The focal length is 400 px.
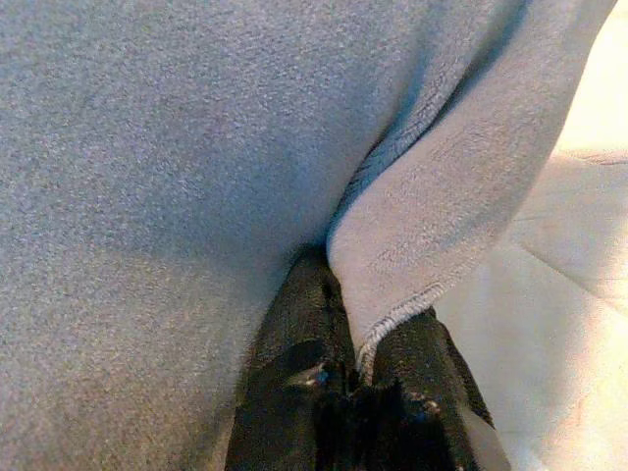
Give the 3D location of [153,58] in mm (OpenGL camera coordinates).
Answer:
(-24, 27, -61)

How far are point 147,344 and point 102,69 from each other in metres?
0.044

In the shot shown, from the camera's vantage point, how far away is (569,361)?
0.223 meters

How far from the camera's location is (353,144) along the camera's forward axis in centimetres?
7.8

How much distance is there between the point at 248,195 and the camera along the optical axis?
0.240 feet

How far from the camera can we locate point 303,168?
0.247 ft

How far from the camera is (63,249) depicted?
62mm

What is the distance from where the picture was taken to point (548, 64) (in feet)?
0.250

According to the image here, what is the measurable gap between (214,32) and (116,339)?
0.051 m

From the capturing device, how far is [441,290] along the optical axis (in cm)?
6.8

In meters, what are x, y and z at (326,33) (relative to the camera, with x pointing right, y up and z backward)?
(0.002, 0.032, -0.065)

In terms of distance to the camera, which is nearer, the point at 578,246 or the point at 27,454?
the point at 27,454

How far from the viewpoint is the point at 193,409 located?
69mm

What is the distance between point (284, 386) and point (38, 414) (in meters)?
0.037

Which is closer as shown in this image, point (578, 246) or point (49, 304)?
point (49, 304)

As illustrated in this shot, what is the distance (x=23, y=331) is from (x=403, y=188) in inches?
2.64

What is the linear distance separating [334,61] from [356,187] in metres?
0.026

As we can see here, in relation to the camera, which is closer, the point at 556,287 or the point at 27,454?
the point at 27,454

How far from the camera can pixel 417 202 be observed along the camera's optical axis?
75 mm

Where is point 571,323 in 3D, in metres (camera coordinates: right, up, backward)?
(0.151, -0.053, -0.235)

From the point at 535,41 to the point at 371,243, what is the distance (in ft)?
0.166
